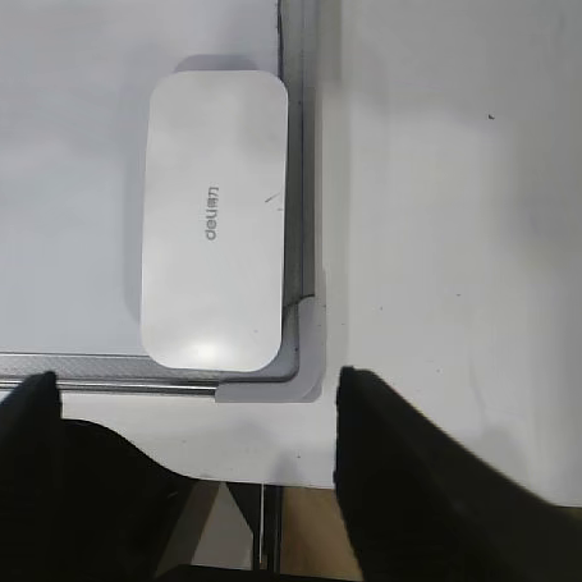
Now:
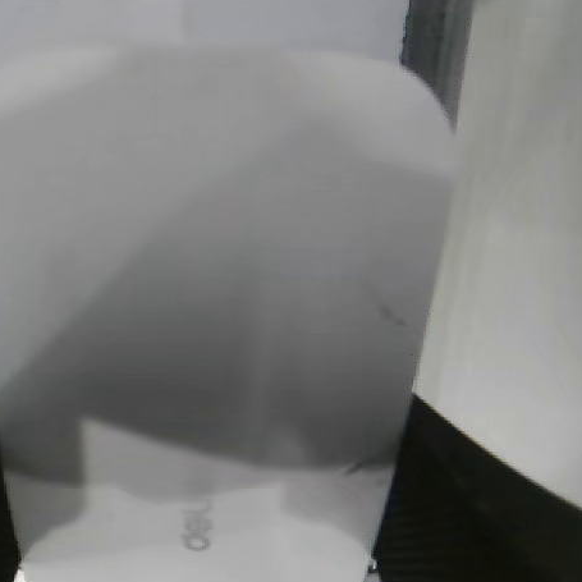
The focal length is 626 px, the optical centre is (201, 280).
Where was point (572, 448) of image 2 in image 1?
[441, 223]
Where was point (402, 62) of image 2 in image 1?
out of view
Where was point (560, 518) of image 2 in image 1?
on the gripper
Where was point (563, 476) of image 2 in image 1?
[440, 248]
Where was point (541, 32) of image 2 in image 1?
out of view
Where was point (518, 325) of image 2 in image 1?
[383, 128]
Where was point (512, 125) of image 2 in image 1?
out of view
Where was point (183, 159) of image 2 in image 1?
out of view
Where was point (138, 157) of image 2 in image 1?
out of view
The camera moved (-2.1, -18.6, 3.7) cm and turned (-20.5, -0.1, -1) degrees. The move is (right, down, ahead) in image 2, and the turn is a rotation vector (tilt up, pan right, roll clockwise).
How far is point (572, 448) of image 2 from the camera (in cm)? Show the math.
Match in image 1: (441, 223)
Lens distortion: small
Without the rotation = (441, 223) rotated by (20.5, 0.1, 1) degrees = (470, -16)
Shift in y = -16 - 448 = -464 px
Pixels from centre = -16 - 280 = -296 px
Depth = (focal length × move down - pixels from centre × move ahead) / shift = (626 × (-18.6) - (-296) × 3.7) / (-464) = (-11643.6 - (-1095.2)) / (-464) = -10548.4 / (-464) = 22.7 cm
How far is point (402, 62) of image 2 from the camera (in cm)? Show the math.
Match in image 1: out of view, so can't triangulate
Depth ≈ 19.4 cm
